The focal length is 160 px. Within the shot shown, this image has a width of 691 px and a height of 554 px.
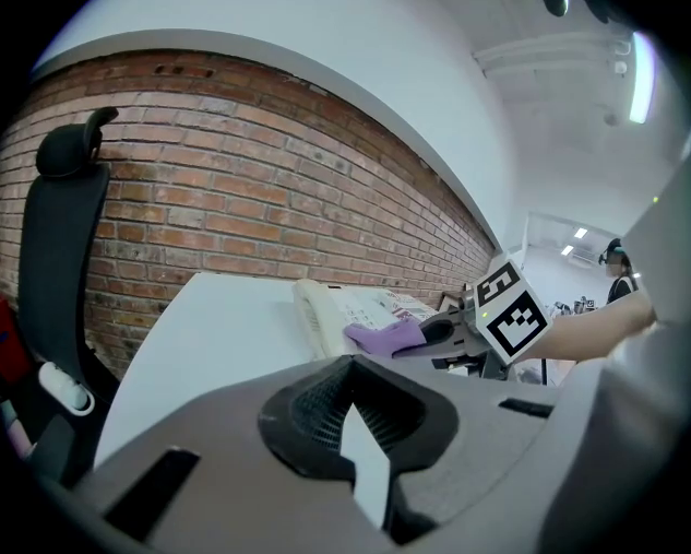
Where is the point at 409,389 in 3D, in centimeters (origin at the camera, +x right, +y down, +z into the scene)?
(2.9, 5.1, 6.3)

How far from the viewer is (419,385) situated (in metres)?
0.066

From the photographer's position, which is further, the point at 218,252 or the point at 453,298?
the point at 453,298

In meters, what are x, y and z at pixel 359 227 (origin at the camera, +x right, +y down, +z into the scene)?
(0.058, -0.203, 0.662)

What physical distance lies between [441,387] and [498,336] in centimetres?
11.5

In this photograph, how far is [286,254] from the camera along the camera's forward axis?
54.8 centimetres

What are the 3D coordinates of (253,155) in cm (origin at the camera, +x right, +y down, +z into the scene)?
(-27.7, -36.3, 39.2)

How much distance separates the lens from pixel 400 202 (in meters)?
0.728

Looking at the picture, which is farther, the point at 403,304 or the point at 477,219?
the point at 477,219

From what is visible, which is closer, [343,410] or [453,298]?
[343,410]

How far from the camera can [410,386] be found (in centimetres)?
6.6

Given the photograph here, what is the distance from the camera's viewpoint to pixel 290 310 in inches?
15.44

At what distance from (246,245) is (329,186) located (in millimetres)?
346

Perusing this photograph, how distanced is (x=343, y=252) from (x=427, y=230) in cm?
57.7

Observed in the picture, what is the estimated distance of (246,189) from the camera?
0.418m

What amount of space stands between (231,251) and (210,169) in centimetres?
25.6

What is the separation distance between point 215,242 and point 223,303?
224 mm

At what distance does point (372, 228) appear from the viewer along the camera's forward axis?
69.6cm

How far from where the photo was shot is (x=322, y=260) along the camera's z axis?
24.65 inches

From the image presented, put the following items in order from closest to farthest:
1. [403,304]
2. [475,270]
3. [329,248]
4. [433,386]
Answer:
[433,386] → [403,304] → [329,248] → [475,270]

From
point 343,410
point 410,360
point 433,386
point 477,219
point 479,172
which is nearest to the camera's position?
point 433,386

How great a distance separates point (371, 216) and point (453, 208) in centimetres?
75.5

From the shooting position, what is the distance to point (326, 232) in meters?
0.597
